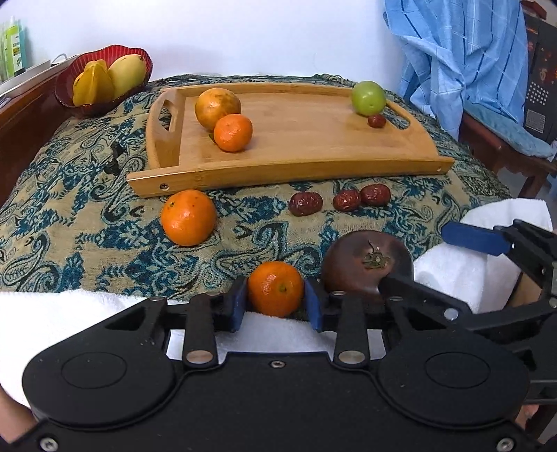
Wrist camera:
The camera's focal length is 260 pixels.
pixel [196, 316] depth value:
82 millimeters
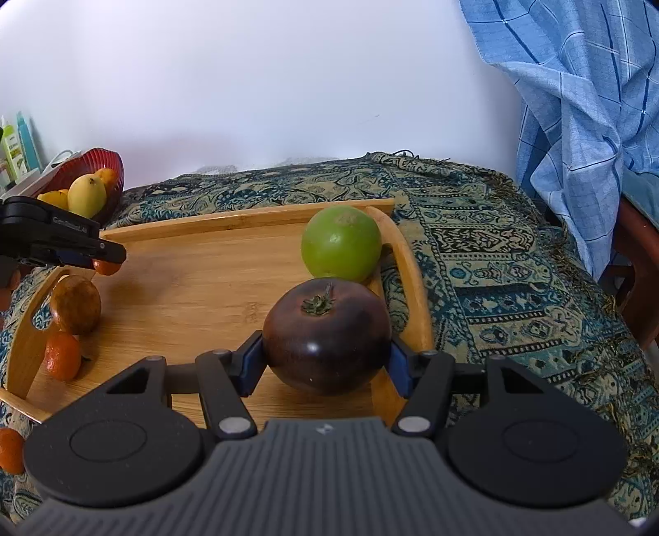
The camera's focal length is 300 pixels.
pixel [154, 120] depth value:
525 millimeters
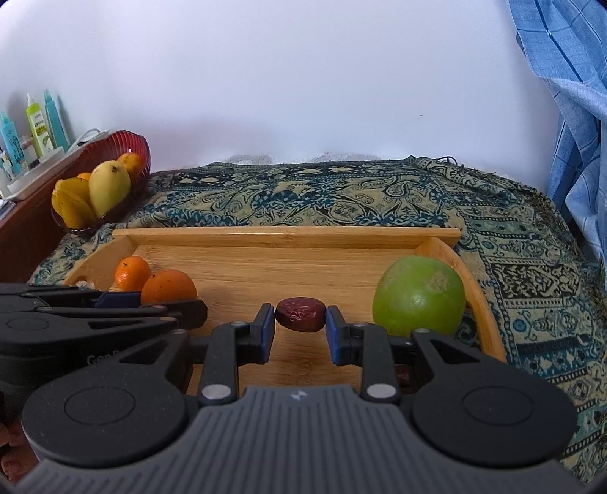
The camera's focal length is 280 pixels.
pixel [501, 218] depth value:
277 millimeters
